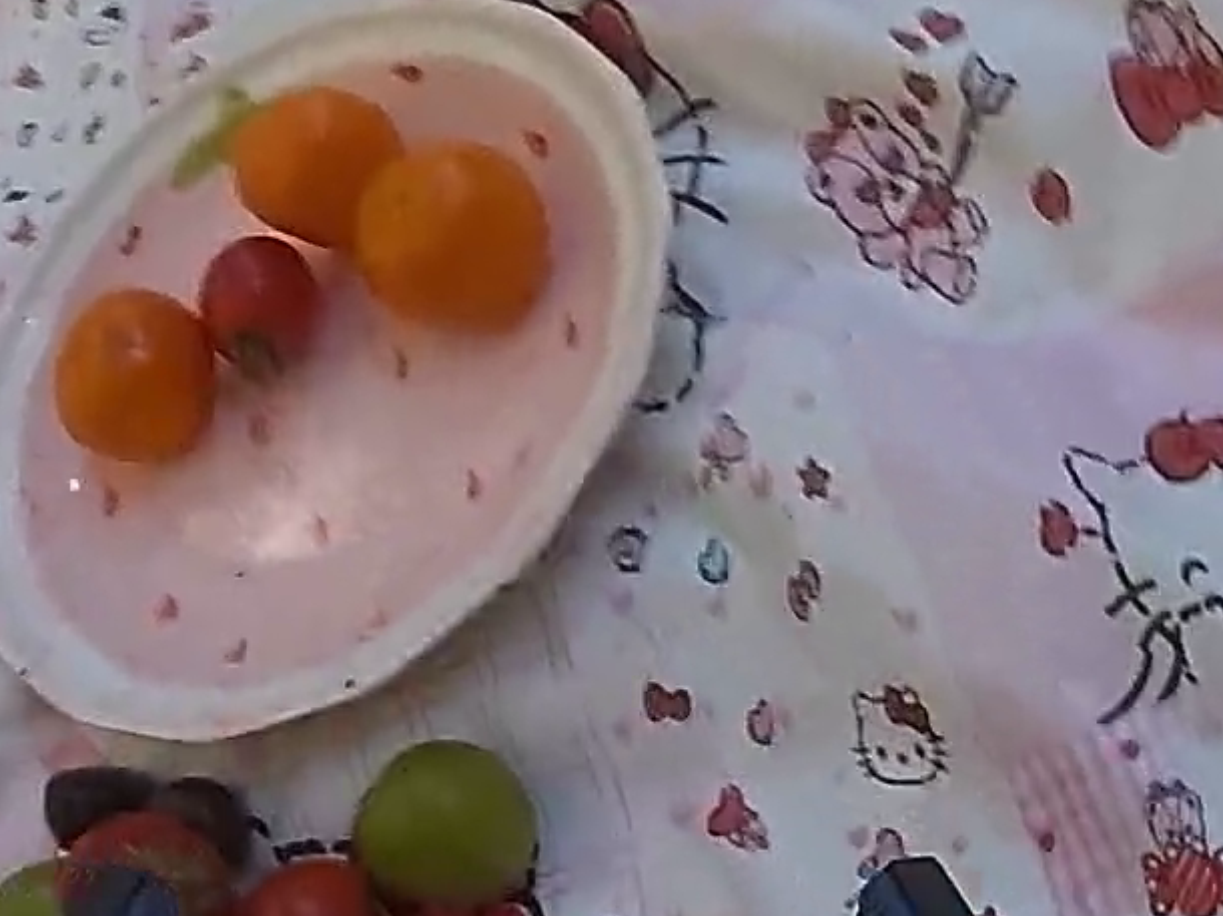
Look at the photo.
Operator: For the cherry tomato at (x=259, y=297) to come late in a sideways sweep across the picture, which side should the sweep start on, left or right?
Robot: right
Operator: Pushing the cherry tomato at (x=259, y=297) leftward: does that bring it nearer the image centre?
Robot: no
